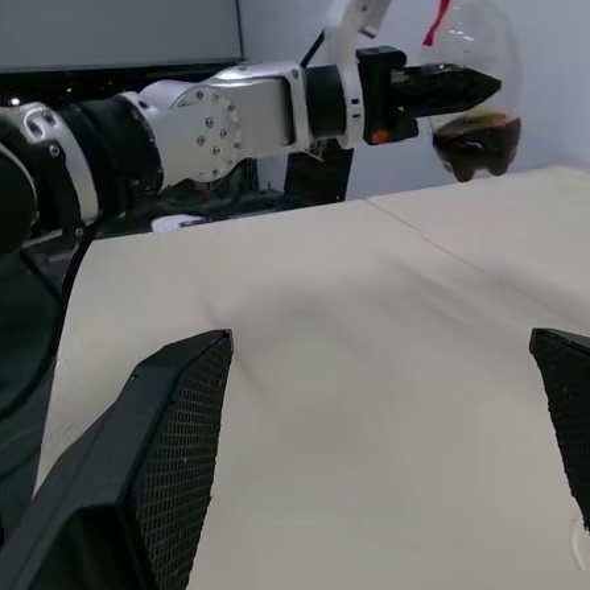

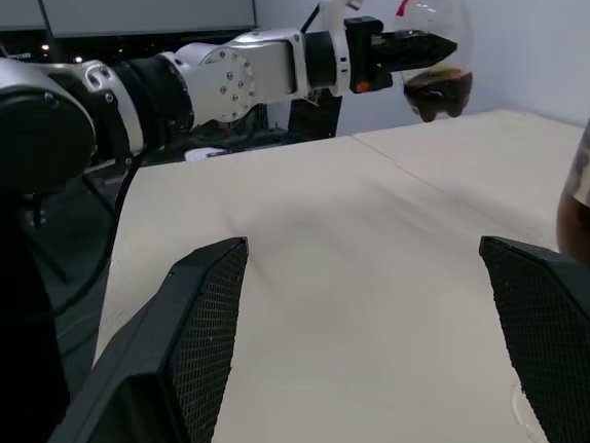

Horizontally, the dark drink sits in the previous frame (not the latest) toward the right.
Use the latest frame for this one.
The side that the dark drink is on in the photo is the right.
